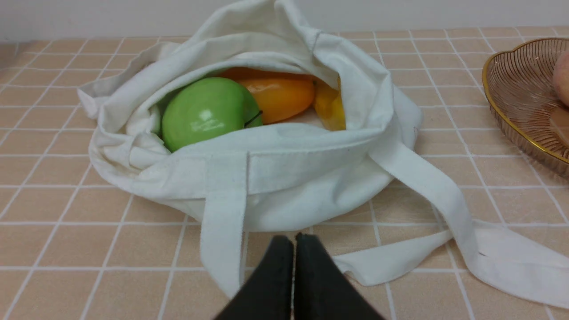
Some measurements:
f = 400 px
When pixel (147, 258) and pixel (542, 34) are compared by camera distance, the farther is pixel (542, 34).
Of pixel (344, 165) and pixel (410, 50), the lower depth value goes to pixel (344, 165).
The estimated depth of pixel (173, 81) from the camera is 30.6 centimeters.
